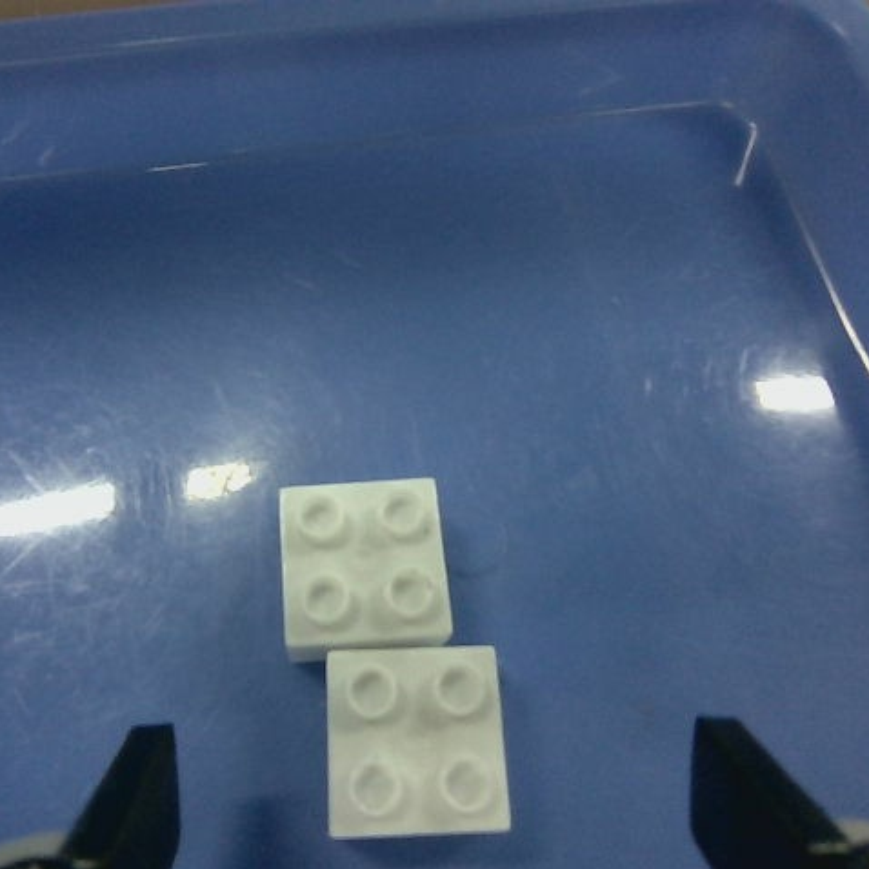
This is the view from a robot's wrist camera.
Q: Work out how much the end effector should move sideways and vertically to point at the blue tray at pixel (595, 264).
A: right: 4.7 cm, then up: 9.7 cm
Q: Give me the depth of the blue tray.
A: roughly 21.7 cm
